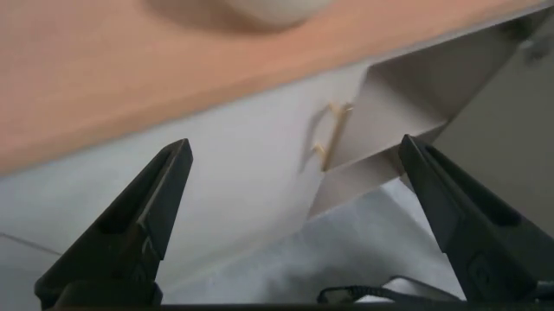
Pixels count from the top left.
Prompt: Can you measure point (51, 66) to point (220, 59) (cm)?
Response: 8.6cm

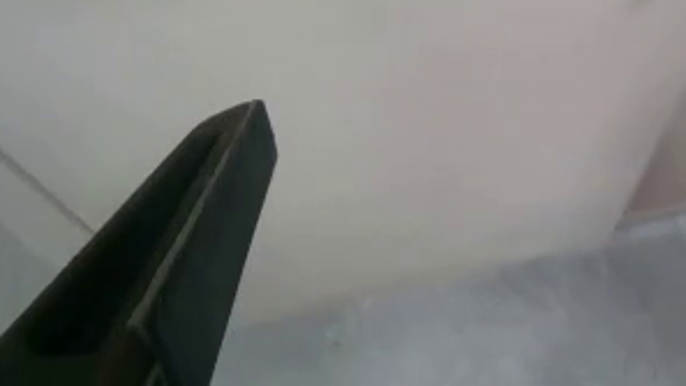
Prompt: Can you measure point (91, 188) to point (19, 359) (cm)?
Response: 36.8cm

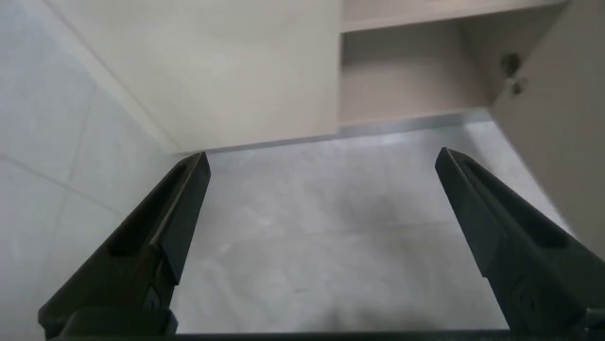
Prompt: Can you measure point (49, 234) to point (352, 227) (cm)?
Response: 57.5cm

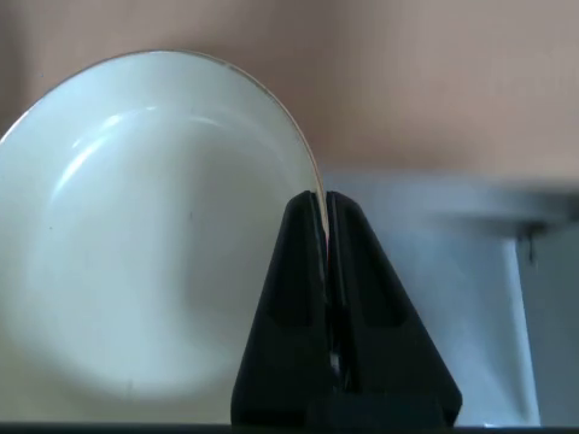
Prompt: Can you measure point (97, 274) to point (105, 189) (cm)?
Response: 3.4cm

